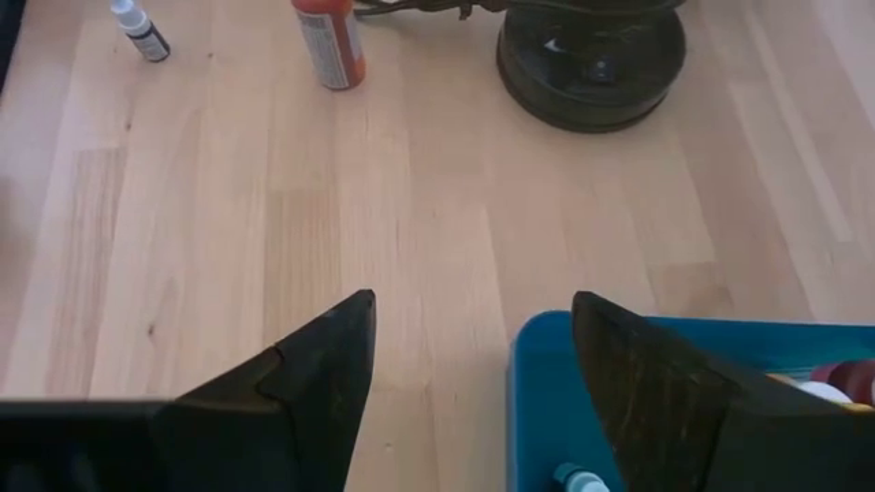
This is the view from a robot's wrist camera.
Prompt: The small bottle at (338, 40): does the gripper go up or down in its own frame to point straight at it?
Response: up

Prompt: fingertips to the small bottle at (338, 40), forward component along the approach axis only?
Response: 20.3 cm

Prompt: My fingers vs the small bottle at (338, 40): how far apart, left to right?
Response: 7.1 cm to the left

